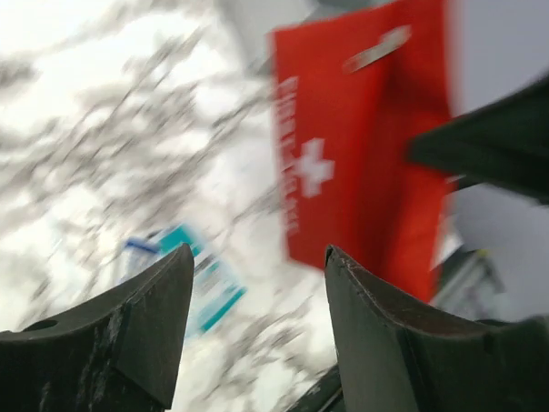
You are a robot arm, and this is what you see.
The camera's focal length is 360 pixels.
From the camera, how far is the spot at pixel 129,15? Report lengths in metres. Round it.
0.37 m
Judging from the image, how far is the spot at pixel 129,15 from the spot at pixel 249,352? Report lengths in metres. Round it.
0.37 m
How far away does the spot at pixel 181,218 sit from the point where this was shot? Report lengths in metres. Round it.
0.34 m
am i right that the spot at pixel 249,352 is further from camera than the spot at pixel 328,271
Yes
Which has the larger depth value, the spot at pixel 303,314 or the spot at pixel 109,382?
The spot at pixel 303,314
depth of the spot at pixel 318,63
Report lengths in metres. Round it.
0.22 m
